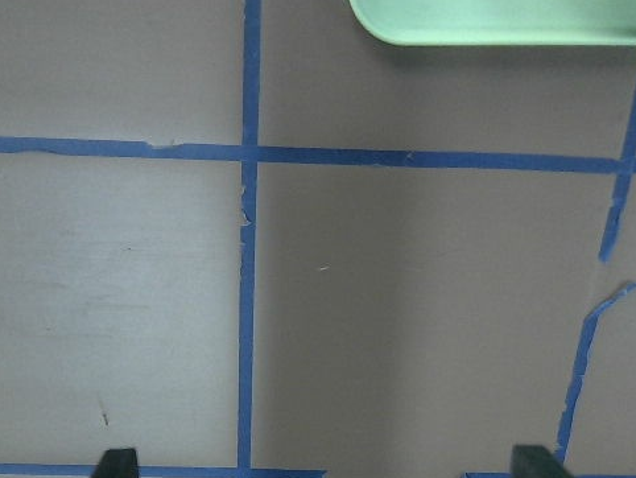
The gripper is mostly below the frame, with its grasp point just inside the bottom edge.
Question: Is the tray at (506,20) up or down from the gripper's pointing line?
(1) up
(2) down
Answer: 1

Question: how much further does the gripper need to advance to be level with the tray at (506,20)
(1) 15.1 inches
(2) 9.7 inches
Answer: 2

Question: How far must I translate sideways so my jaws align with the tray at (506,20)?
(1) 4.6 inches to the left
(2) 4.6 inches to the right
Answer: 2

